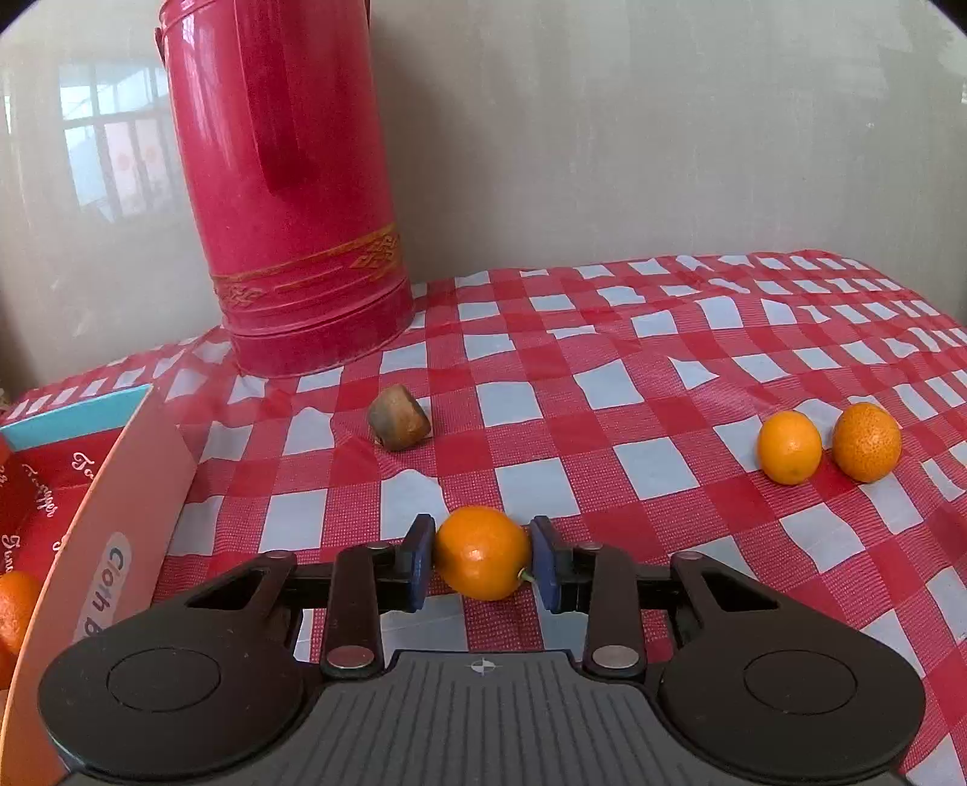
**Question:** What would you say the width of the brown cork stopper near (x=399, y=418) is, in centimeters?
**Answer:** Approximately 2.7 centimeters.

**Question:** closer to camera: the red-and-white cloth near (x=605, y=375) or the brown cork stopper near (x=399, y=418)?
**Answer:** The brown cork stopper.

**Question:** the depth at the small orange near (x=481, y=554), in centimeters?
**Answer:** Approximately 12.8 centimeters.

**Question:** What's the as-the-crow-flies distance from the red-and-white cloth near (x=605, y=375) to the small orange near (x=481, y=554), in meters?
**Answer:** Approximately 0.155 meters.

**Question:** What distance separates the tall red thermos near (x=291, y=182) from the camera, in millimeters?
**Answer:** Approximately 217 millimeters.

